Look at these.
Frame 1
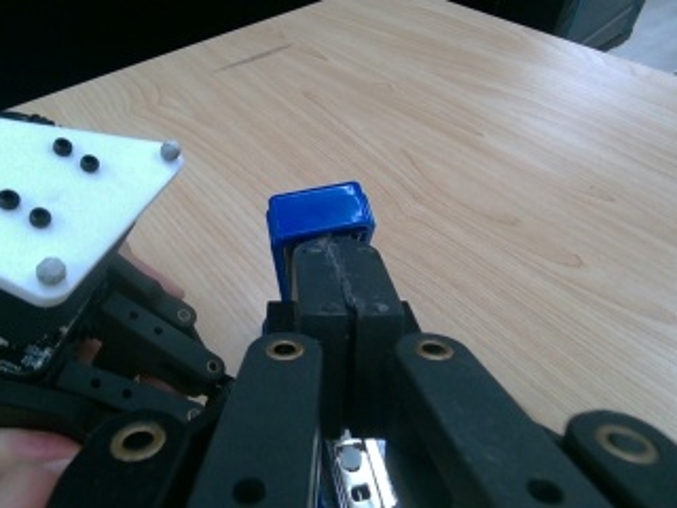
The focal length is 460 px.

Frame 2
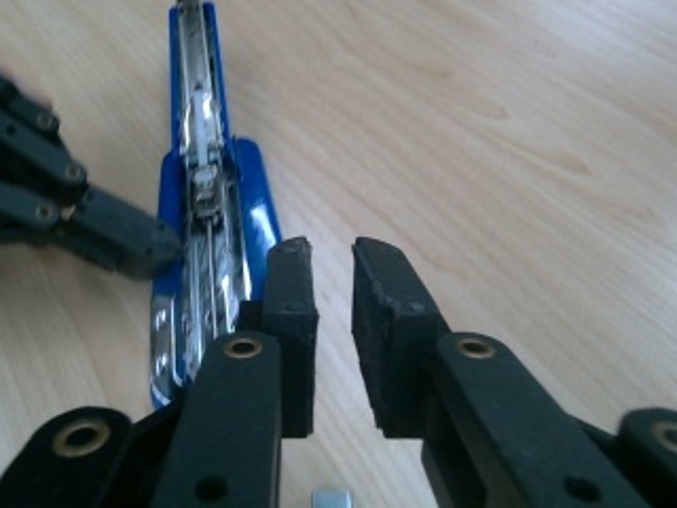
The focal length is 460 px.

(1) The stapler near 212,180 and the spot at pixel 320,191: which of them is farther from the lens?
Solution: spot at pixel 320,191
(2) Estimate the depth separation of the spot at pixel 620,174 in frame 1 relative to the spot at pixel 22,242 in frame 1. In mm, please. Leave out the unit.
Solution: 234
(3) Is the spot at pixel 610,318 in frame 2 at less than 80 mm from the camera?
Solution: no
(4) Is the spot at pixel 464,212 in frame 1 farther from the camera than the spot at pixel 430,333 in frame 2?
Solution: yes
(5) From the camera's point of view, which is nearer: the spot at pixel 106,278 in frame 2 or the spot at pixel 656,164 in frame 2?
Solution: spot at pixel 106,278 in frame 2
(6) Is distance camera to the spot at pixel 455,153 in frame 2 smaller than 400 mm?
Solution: yes
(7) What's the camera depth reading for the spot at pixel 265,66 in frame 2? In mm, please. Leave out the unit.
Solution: 273
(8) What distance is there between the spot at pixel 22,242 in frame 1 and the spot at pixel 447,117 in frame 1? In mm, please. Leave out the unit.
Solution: 336
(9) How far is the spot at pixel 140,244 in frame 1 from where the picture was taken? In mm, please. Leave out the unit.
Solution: 276
